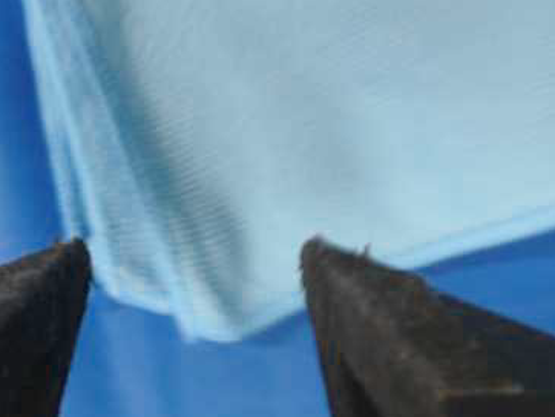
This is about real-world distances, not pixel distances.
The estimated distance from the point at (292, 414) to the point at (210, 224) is 5.7 centimetres.
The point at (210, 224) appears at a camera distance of 26.2 centimetres.
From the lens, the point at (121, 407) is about 27.3 centimetres away.
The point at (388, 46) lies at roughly 26.1 centimetres from the camera.
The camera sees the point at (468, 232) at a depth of 25.9 centimetres.
